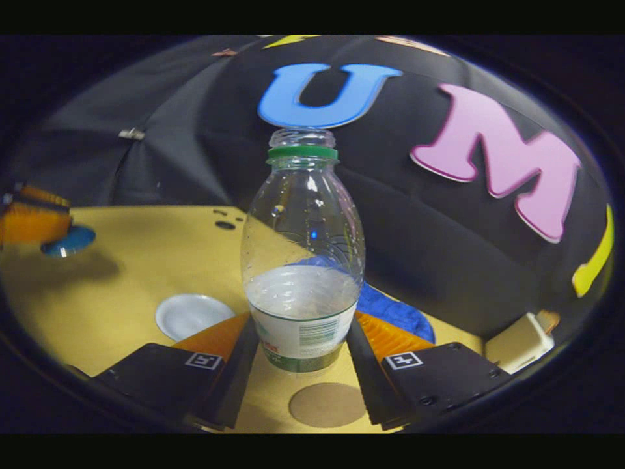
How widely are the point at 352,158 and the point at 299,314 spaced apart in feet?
1.469

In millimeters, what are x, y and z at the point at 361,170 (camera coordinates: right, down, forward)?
(119, -176, 440)

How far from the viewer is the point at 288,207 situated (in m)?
0.089

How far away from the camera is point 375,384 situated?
60mm

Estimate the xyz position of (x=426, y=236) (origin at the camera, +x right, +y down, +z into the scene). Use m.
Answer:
(0.268, -0.002, 0.402)

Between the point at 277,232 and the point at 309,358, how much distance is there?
3.65 inches

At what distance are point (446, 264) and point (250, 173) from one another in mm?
666

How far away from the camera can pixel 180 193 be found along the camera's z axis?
61.1 cm

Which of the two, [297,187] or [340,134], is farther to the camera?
[340,134]

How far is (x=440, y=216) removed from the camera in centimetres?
36.8

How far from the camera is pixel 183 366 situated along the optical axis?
4.9 cm

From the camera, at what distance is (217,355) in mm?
71

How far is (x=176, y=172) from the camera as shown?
554 mm

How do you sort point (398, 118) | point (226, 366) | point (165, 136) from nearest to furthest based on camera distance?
point (226, 366) → point (398, 118) → point (165, 136)

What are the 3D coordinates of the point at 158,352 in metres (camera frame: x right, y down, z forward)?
(-0.076, 0.064, 0.053)

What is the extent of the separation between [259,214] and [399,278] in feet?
1.585

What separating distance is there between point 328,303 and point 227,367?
63 millimetres

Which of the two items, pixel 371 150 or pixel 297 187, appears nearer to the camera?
pixel 297 187

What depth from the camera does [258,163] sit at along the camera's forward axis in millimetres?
605

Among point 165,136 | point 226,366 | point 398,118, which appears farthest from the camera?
point 165,136

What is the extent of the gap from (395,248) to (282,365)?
42.2 centimetres

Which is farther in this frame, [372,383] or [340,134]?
[340,134]

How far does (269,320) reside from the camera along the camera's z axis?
0.094m
